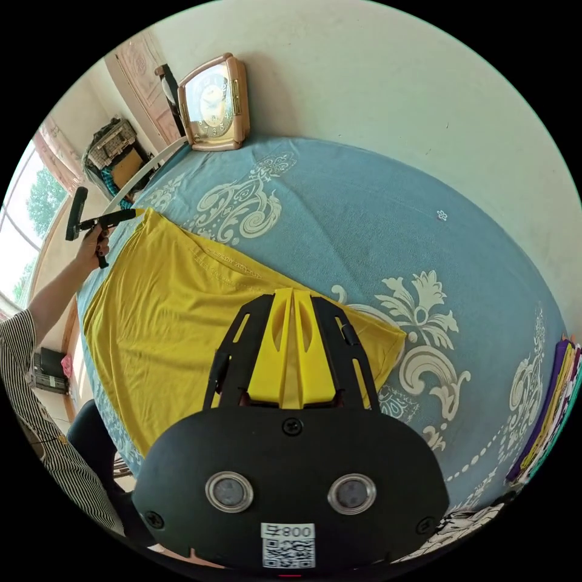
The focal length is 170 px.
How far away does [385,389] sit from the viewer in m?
0.158

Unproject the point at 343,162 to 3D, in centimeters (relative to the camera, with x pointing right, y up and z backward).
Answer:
(10.5, 27.8, -28.4)

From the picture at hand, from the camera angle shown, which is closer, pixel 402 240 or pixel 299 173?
pixel 402 240

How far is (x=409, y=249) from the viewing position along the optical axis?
20.2 centimetres

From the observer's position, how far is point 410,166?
0.829ft

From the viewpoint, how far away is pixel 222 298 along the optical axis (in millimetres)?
225

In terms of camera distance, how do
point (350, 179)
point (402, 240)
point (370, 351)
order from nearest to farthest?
point (370, 351), point (402, 240), point (350, 179)

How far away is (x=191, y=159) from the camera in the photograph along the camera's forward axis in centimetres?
45.7

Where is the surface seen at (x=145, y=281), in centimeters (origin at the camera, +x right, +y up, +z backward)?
(-30.6, 2.9, -27.4)

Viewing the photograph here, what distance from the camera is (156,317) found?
23.9 cm

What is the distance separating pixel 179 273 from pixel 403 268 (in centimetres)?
35.4

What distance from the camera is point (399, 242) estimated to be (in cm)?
20.8

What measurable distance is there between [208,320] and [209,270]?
0.080m

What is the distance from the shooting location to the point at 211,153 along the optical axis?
0.433m

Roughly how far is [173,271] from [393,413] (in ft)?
1.301

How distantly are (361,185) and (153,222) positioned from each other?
493 millimetres

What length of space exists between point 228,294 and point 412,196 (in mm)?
348

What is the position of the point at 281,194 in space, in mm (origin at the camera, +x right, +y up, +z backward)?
(-21, 183, -279)

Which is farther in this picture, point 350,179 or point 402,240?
point 350,179

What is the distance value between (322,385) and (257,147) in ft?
1.860

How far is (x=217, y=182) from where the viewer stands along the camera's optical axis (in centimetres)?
34.6

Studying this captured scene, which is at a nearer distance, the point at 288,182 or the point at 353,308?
the point at 353,308

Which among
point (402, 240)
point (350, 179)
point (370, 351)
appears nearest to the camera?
point (370, 351)
